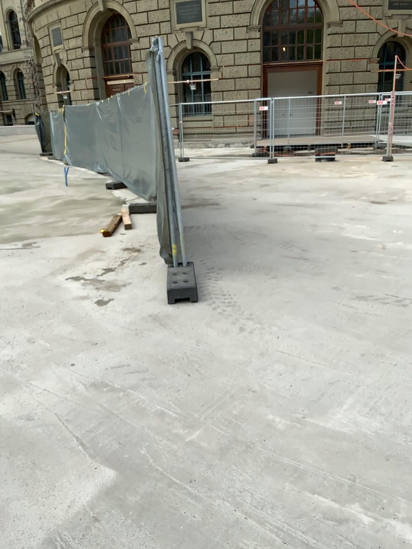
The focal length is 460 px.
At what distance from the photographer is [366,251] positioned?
4848 mm

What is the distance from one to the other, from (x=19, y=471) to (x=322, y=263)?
10.9ft

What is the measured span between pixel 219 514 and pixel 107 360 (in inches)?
53.5

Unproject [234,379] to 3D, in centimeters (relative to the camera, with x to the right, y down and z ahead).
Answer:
(16, 61, 263)

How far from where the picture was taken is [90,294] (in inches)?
155

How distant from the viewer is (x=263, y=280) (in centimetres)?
411

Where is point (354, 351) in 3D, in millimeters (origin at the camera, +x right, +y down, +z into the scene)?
(923, 495, 2879)

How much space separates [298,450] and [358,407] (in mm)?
473

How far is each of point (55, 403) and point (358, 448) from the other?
5.05 feet

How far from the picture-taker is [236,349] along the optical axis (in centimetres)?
296

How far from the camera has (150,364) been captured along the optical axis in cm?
281

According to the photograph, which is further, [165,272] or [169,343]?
[165,272]

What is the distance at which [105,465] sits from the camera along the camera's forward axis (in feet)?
6.59

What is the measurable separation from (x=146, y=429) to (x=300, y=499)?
81cm

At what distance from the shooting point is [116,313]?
3537 mm

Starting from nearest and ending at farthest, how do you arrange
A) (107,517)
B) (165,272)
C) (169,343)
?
(107,517) → (169,343) → (165,272)

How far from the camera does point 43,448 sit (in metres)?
2.13

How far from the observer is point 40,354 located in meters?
2.97

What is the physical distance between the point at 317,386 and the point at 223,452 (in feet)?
2.44

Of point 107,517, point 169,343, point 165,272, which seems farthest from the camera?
point 165,272

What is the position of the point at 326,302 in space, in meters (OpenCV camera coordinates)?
(0.94, 0.23, 3.62)

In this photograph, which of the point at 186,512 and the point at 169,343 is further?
the point at 169,343
